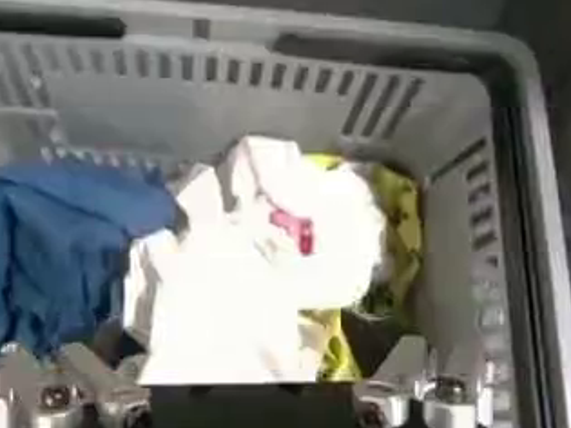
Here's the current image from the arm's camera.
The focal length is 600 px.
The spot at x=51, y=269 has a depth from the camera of 0.472 metres.
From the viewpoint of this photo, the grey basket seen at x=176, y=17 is 0.390 metres away.
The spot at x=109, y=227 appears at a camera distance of 0.473 metres.
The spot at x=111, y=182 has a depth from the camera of 0.480 metres.
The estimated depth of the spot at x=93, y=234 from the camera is 0.468 metres.
